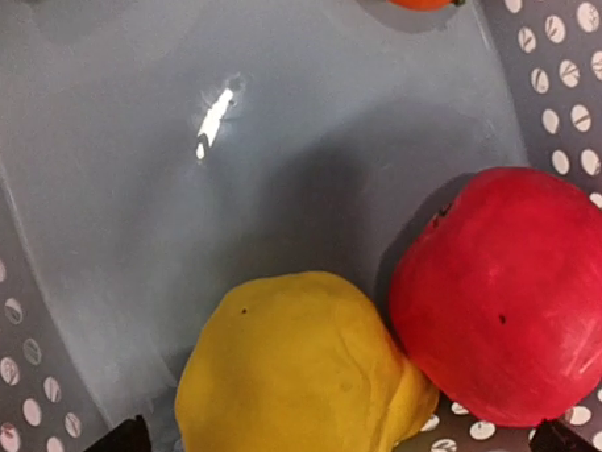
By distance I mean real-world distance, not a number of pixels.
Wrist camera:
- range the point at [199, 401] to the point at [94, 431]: 7 centimetres
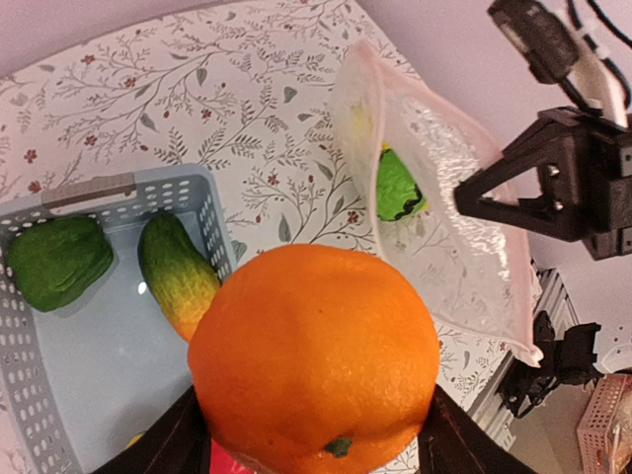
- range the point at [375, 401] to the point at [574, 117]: 18 centimetres
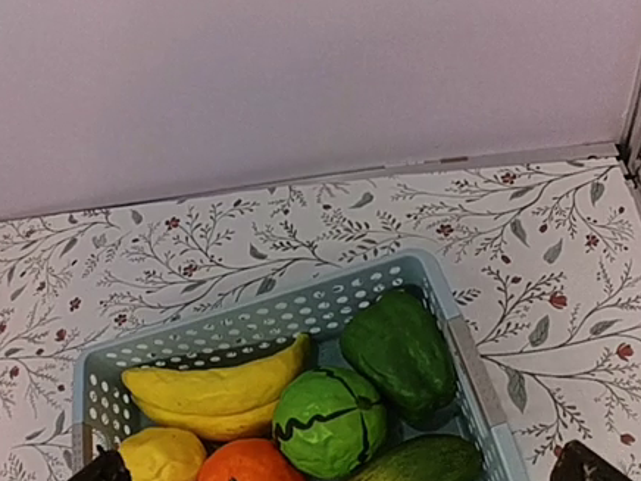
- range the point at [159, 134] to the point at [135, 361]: 25 centimetres
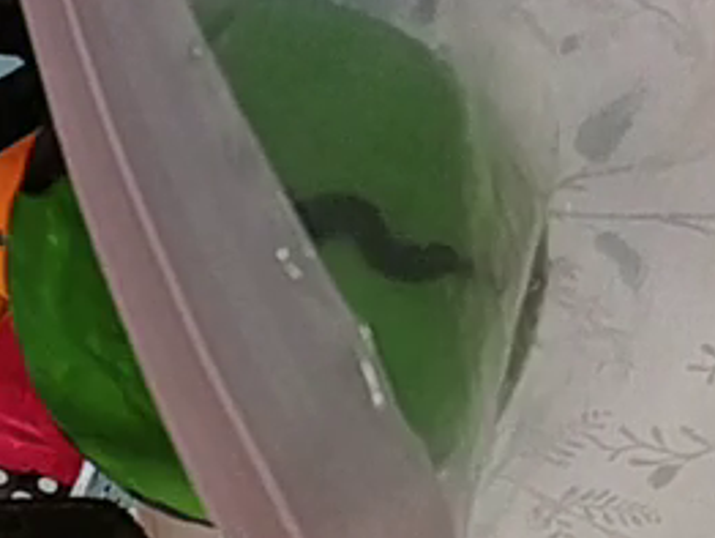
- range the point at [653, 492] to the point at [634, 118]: 12 centimetres
